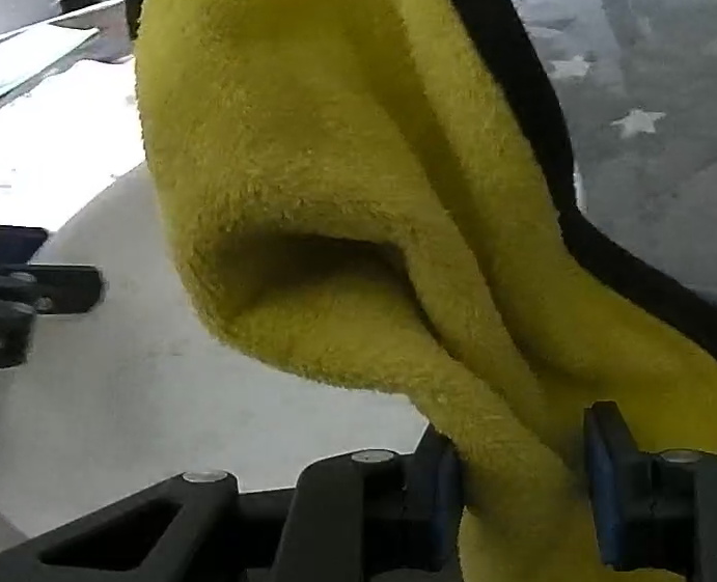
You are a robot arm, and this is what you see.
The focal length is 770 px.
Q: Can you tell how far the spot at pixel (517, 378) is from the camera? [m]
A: 0.126 m, roughly.
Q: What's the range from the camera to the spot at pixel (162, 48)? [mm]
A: It's roughly 119 mm from the lens.
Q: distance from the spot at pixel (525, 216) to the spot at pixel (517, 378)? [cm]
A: They're about 2.7 cm apart.
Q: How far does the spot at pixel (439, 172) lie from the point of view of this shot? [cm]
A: Somewhere near 12.4 cm.
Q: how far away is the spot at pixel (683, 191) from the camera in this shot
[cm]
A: The spot at pixel (683, 191) sits about 27.7 cm away.
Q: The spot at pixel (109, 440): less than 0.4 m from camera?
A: Yes
